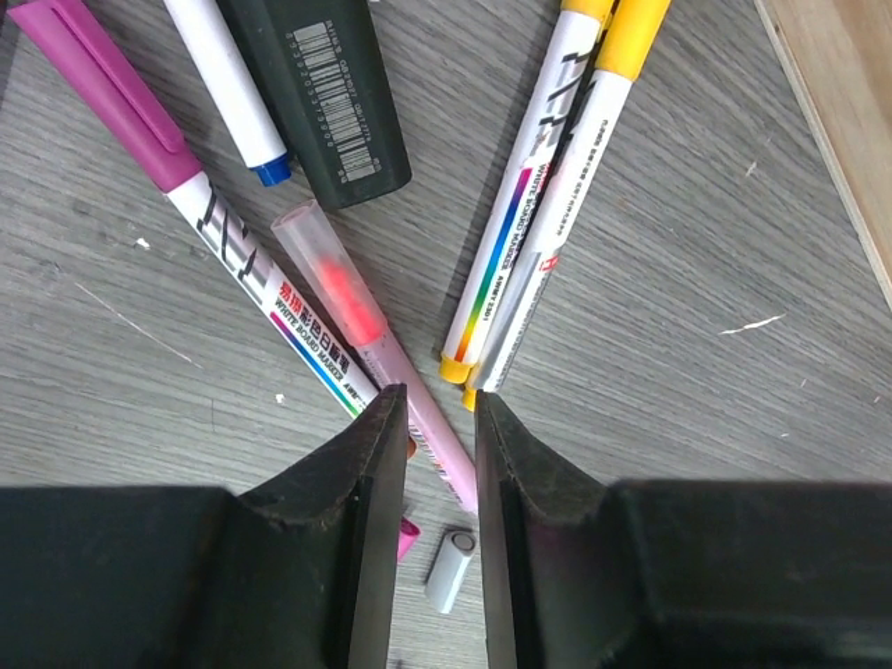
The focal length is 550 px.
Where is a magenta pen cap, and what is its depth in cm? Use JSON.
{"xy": [304, 233], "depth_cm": 13.0}
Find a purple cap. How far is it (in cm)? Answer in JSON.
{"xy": [60, 27], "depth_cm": 10.2}
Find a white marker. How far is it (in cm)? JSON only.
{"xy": [200, 21], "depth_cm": 10.9}
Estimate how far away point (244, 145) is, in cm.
12.1
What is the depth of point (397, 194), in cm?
14.2
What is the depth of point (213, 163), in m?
0.129
